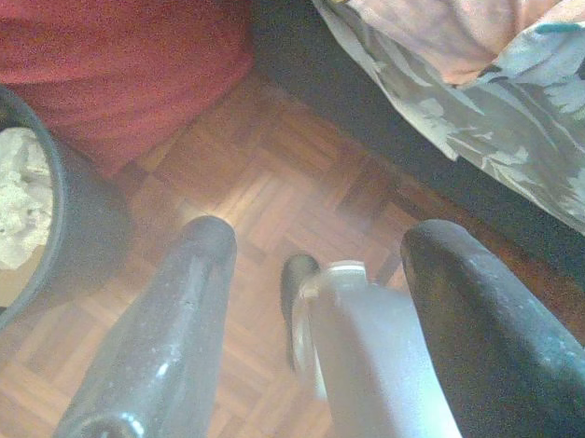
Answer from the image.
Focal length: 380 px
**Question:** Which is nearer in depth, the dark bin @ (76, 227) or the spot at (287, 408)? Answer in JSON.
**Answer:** {"answer": "dark bin @ (76, 227)"}

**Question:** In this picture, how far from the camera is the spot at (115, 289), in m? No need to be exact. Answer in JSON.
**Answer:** {"answer_m": 0.63}

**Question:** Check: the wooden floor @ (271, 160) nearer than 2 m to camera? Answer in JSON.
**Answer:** {"answer": true}

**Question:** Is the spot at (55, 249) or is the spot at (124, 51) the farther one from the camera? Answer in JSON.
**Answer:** {"answer": "spot at (124, 51)"}

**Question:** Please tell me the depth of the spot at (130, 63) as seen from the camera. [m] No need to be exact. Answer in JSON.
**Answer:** {"answer_m": 0.45}

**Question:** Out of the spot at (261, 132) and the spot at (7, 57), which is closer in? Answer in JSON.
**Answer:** {"answer": "spot at (7, 57)"}

